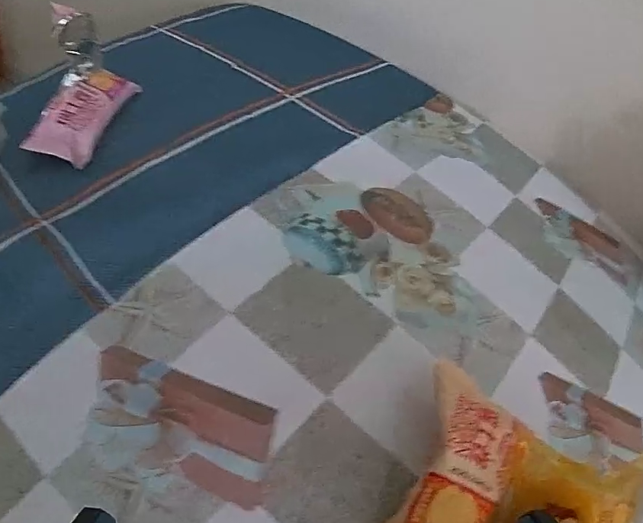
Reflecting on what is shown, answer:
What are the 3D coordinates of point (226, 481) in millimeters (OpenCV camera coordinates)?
(-42, 95, 186)

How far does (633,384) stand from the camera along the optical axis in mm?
271

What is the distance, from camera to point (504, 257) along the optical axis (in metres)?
0.31

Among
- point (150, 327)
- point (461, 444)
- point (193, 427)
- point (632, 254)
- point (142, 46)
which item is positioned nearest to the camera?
point (461, 444)

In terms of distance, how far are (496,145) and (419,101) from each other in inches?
3.20

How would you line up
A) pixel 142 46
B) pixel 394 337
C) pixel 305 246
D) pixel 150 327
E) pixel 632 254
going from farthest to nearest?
pixel 142 46
pixel 632 254
pixel 305 246
pixel 394 337
pixel 150 327

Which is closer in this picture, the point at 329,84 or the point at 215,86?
the point at 215,86

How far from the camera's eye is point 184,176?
11.86 inches

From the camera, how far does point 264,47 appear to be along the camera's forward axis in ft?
1.46

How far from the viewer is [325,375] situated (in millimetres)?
229

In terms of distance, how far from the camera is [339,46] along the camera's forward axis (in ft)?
1.56

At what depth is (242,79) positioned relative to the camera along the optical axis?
0.40 metres

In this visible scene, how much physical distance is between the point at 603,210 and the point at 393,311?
0.908ft

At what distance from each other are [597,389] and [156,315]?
0.27 m

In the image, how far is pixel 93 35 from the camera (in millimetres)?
289

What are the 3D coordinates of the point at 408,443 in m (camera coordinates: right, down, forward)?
(0.043, 0.087, 0.214)

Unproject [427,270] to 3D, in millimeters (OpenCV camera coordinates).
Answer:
(66, 4, 288)

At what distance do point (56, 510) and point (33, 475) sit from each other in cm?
2.0

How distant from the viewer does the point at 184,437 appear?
0.20 m

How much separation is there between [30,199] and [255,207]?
0.498 ft

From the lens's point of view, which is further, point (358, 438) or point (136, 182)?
point (136, 182)

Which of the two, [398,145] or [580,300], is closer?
[580,300]

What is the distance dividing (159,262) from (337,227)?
0.11m
